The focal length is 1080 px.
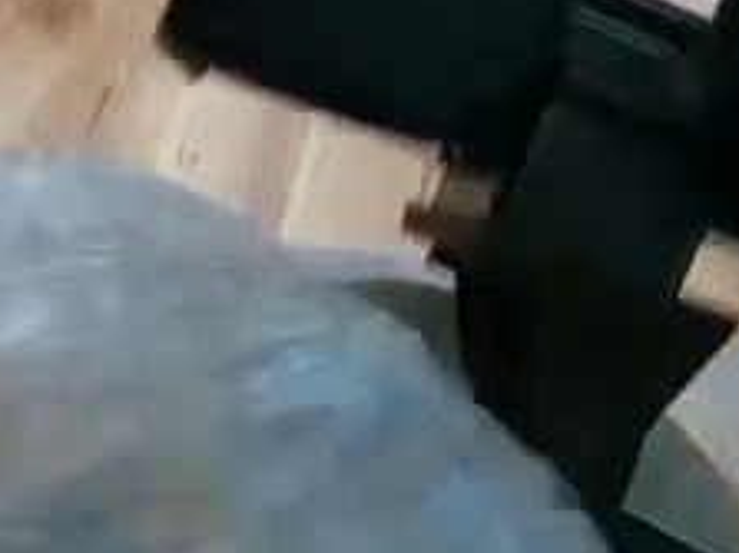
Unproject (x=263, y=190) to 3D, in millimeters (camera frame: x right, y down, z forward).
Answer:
(-36, -28, 357)

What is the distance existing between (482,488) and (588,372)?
3.7 centimetres

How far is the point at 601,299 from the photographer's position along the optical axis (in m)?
0.127

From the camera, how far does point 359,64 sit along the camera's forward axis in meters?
0.118

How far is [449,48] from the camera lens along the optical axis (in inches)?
4.69

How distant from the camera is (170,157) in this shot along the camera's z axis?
0.350m

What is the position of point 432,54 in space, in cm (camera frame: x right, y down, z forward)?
(0.6, -2.4, 11.9)

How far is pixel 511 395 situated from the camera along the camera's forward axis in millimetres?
132

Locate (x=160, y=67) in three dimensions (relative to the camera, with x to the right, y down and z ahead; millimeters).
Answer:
(-77, -76, 387)

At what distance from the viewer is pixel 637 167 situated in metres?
0.130

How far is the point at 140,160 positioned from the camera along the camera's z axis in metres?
0.342

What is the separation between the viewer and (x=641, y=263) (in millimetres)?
128

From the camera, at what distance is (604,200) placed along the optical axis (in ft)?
0.420
